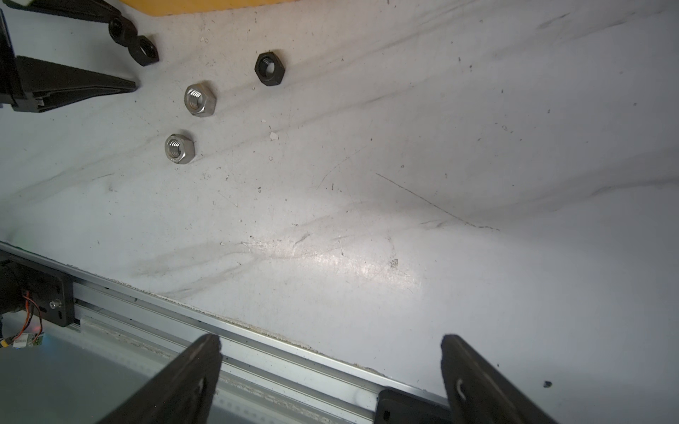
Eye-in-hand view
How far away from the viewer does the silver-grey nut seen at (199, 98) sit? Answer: Maybe 22.2 cm.
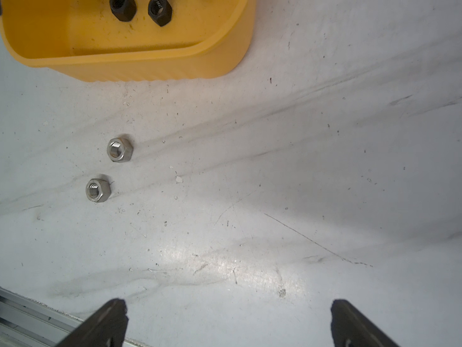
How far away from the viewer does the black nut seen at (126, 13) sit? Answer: Maybe 22.6 cm.
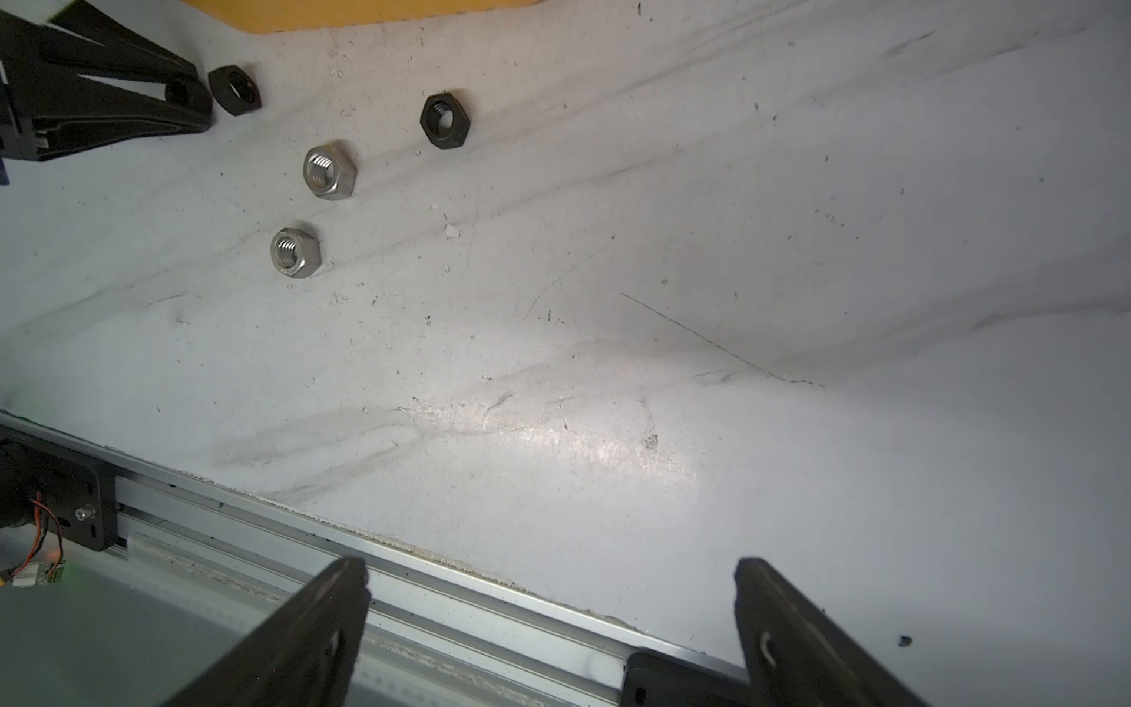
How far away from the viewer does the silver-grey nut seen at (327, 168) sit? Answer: Maybe 22.3 cm.
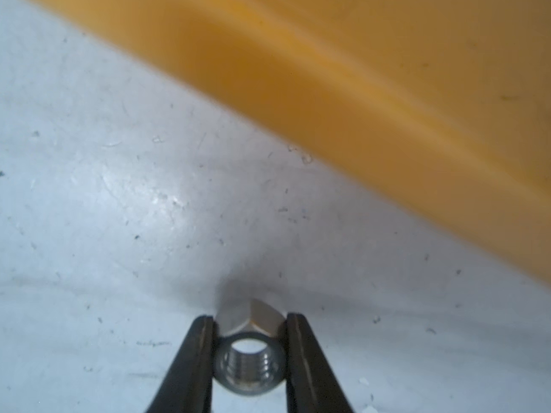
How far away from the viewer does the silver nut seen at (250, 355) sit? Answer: Maybe 8.9 cm.
